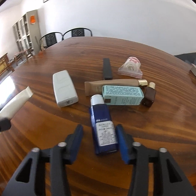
The dark blue bottle located at x=103, y=120 or the black bar located at x=107, y=69: which one is nearer the camera?
The dark blue bottle.

Report the depth value at the white flat case located at x=64, y=87. (Unit: centimeters)
16.3 cm.

Depth to the brown tube located at x=120, y=82, please. (Unit: centimeters)
16.2 cm.

